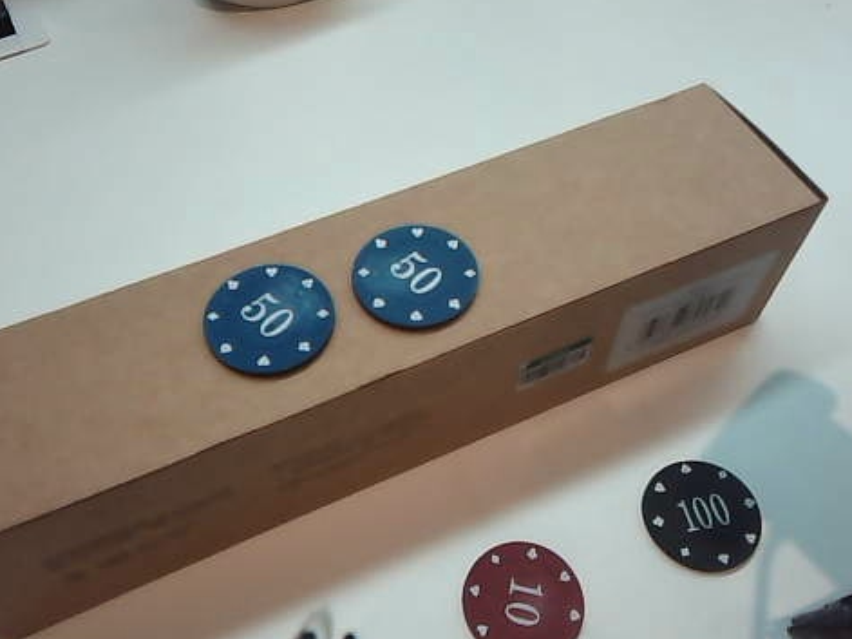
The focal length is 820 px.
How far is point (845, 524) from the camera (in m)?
0.277
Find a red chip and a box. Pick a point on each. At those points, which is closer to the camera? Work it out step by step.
Red chip: at (523, 603), depth: about 26.2 cm
Box: at (69, 455), depth: about 22.1 cm
Depths: 22.1 < 26.2
Answer: box
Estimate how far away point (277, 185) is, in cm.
36.1
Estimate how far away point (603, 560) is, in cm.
27.2
